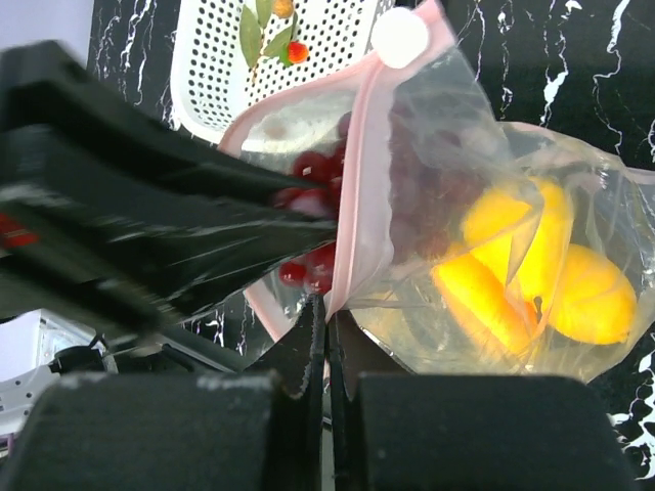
Can you tell me whether point <212, 451> or point <485, 52> is closer to the camera?

Point <212, 451>

Would you say point <297, 78> lies more than 20 cm from where the camera is?

Yes

What's the range from the camera to point <243, 426>?

About 3.2 cm

Estimate how far from the lens point <575, 25> is.

About 34.1 cm

Report the point-to-point distance between point <63, 358> and point <485, 52>.

About 58.2 cm

Point <575, 25> is how far from point <297, 78>?

About 28.5 cm

Compare the depth of point <63, 358> and point <526, 287>. Which is farther?

Point <63, 358>

